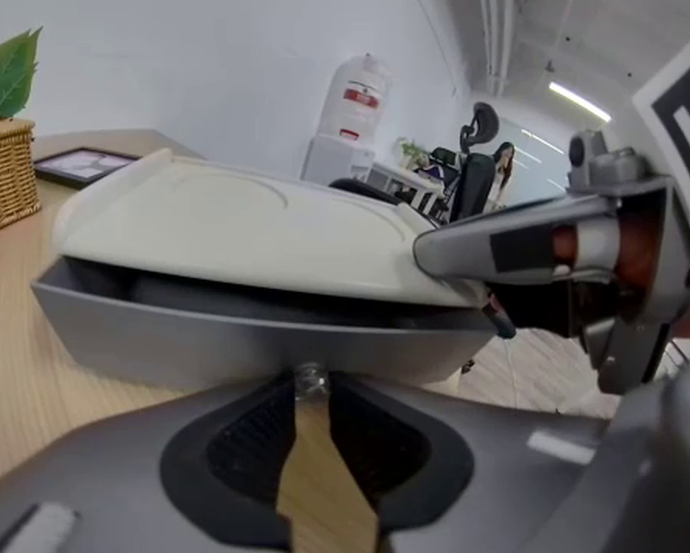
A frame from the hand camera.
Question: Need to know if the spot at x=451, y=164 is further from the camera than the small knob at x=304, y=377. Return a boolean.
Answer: True

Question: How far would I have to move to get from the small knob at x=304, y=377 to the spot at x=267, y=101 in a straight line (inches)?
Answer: About 45.0 in.

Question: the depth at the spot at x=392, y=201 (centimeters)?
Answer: About 53.2 cm.

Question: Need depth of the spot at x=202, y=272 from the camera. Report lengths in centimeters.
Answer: About 9.2 cm.

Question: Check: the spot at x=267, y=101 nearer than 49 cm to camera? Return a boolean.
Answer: False

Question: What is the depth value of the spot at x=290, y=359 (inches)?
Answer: About 4.2 in.

